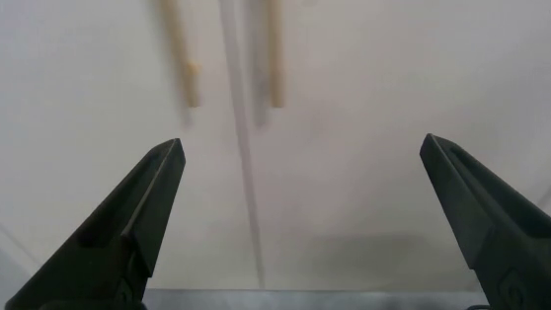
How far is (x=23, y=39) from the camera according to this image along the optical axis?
0.28 m

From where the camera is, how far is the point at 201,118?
0.34 m

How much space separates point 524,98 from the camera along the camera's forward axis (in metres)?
0.32

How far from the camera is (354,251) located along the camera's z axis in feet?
1.74

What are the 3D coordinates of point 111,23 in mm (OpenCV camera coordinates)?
(-136, -109, 268)

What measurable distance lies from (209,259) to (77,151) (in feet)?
0.92

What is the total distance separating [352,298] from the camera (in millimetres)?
755

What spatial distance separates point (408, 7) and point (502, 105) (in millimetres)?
158

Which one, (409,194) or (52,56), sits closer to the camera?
(52,56)

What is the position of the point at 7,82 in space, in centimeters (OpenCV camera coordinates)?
(-25.4, -6.9, 30.6)

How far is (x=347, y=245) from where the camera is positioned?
51.6 centimetres

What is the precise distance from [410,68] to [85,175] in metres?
0.39

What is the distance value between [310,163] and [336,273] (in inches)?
12.05

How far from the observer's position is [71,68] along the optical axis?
29.6 cm

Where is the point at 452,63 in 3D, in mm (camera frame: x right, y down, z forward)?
(164, -84, 292)

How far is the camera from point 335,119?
338 mm

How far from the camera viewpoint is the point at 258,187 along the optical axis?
16.32 inches

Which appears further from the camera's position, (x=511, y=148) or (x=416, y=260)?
(x=416, y=260)

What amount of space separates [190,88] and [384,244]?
392 mm

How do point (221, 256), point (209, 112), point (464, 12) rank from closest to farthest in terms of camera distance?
point (464, 12)
point (209, 112)
point (221, 256)

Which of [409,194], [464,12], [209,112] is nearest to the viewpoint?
[464,12]

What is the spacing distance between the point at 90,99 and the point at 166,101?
0.07m

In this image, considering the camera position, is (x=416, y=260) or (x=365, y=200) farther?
(x=416, y=260)
